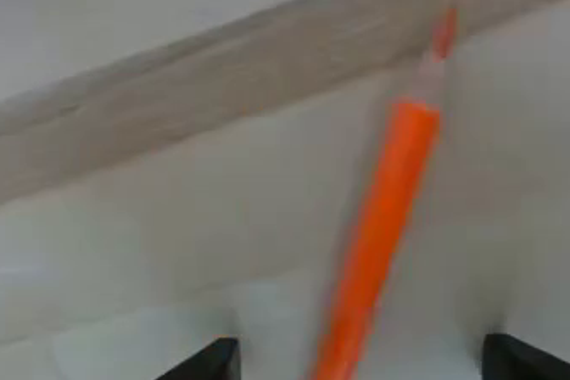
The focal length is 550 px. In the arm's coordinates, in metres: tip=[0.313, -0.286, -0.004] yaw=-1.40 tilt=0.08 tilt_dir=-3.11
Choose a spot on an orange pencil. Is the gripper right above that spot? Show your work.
Orange pencil: pixel (365, 277)
Going straight down, the gripper lands at: (359, 360)
Offset right in the image ≈ 0.000 m
Offset up in the image ≈ 0.018 m
Image right, in the arm's axes = (cos(yaw), sin(yaw)) = (cos(-1.40), sin(-1.40)) = (0.170, -0.985)
Image up, in the arm's axes = (-sin(yaw), cos(yaw)) = (0.985, 0.170)
Move = offset right × image right + offset up × image up = 0.000 × (0.170, -0.985) + 0.018 × (0.985, 0.170) = (0.018, 0.003) m
New position = tip + move = (0.313, -0.286) + (0.018, 0.003) = (0.331, -0.283) m
Length of the move = √(0.018² + 0.003²) = 0.018 m
Lined up (within 0.02 m)? 0.018 < 0.02, so yes
